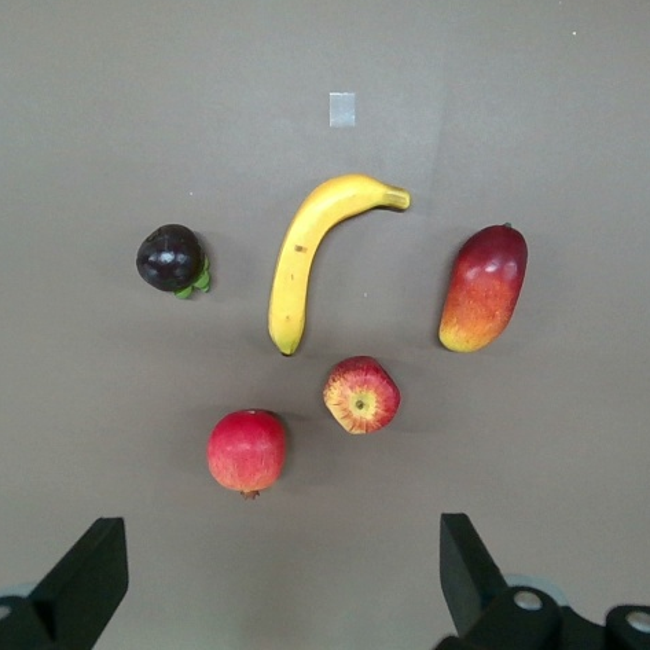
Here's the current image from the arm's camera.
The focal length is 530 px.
How far from the tips of my gripper is the dark purple fruit seen at [172, 259] (millimeters)?
Answer:
354 mm
Where's the plain red round fruit seen at [248, 451] relative to the claw, left or right?
Answer:
left
Measure how far the red-yellow mango seen at [481, 286] is from the gripper's fingertips. I need it in millimeters.
Answer:
344 mm
Along the gripper's pointing direction, would the plain red round fruit seen at [248, 451] lie beyond a 500 mm advance?
Answer:
nope
